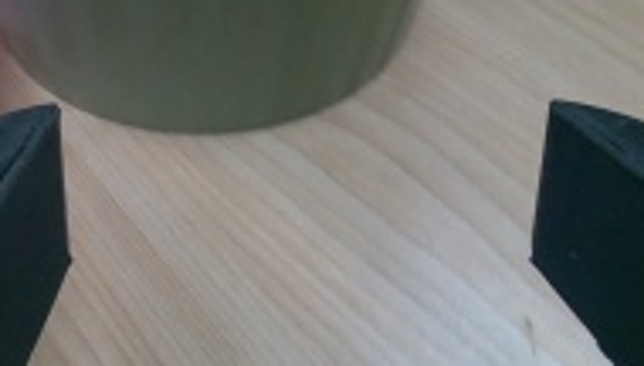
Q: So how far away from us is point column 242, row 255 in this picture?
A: About 21.1 centimeters.
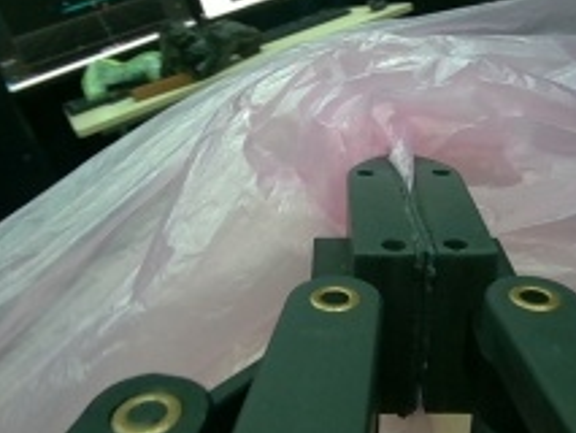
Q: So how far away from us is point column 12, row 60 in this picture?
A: About 169.5 centimeters.
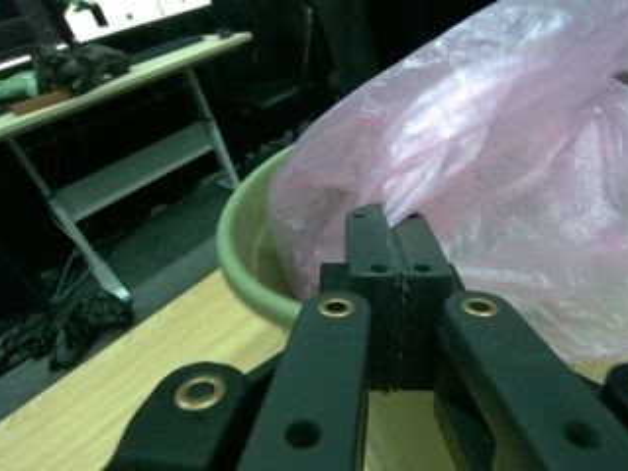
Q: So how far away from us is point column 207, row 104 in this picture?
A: About 203.6 centimeters.
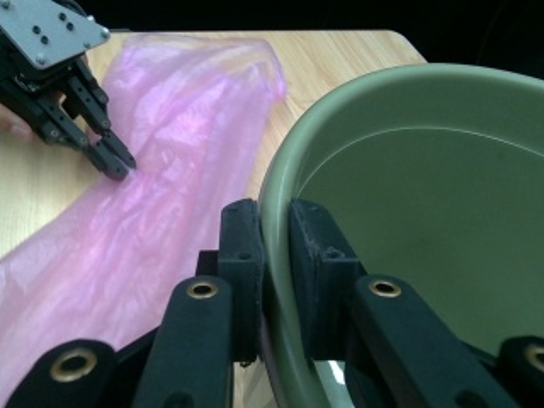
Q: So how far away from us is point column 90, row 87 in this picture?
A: About 30.4 centimeters.
